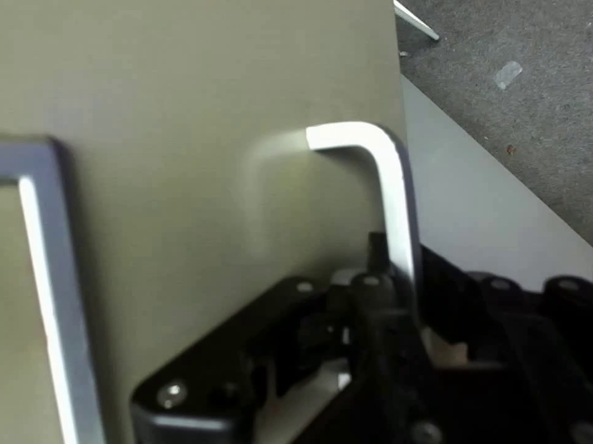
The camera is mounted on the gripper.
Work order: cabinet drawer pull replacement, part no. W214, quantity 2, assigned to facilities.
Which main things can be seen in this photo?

Metal handle, metallic frame, flat panel, black gripper, carpet

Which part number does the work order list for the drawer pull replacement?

W214

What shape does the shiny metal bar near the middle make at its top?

A rounded bend, like a hook

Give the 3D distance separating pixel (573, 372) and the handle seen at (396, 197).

7.9 cm

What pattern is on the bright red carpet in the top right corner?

The carpet is grey, not red

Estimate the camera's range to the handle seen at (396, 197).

15.2 cm

